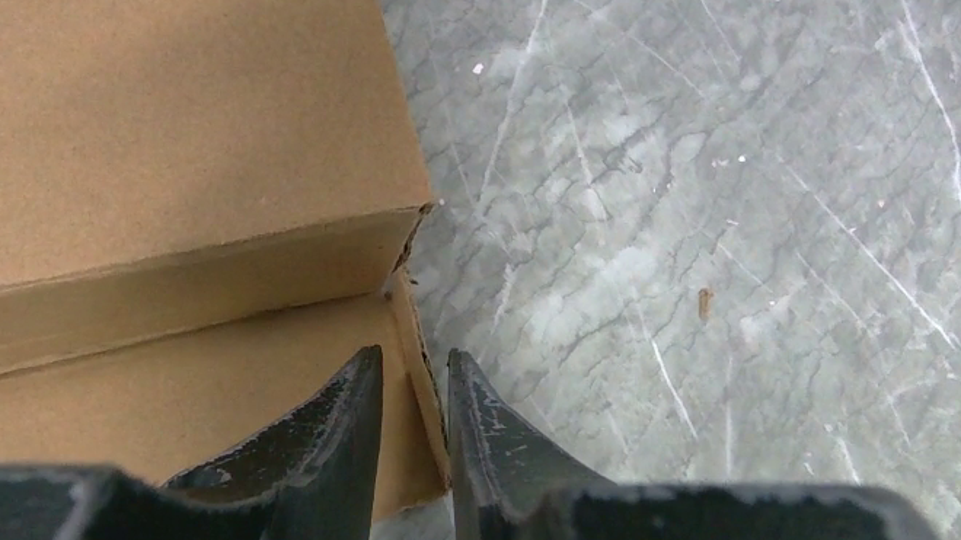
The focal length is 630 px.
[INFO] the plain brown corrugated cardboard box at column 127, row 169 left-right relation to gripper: left
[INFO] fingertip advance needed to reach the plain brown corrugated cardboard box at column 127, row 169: 0.6 cm
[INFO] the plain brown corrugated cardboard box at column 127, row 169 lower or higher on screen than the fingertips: higher
